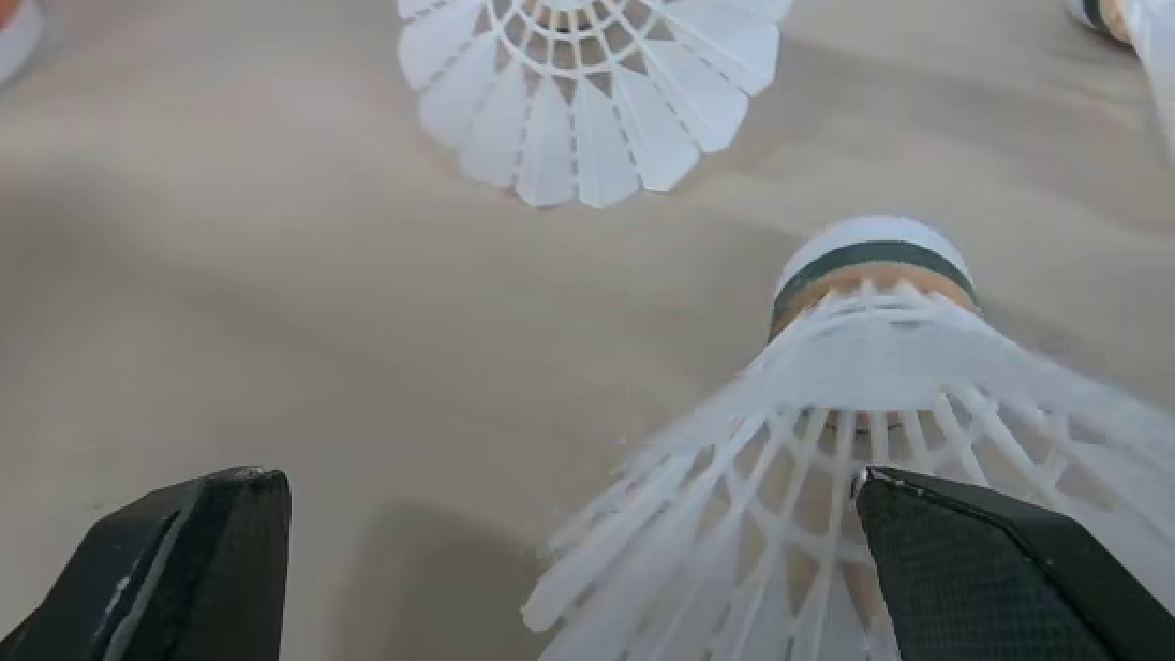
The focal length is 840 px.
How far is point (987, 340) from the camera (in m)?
0.101
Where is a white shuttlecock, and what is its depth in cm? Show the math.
Position in the image: (590, 43)
Endpoints: (399, 50), (777, 50)
Size in the image = 777 − 399 = 378 px
Physical size ≈ 7.0 cm
Depth = focal length × physical size / size in the image = 840 × 7.0 / 378 = 15.6 cm
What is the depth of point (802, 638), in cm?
10.0
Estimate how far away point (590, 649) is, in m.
0.101
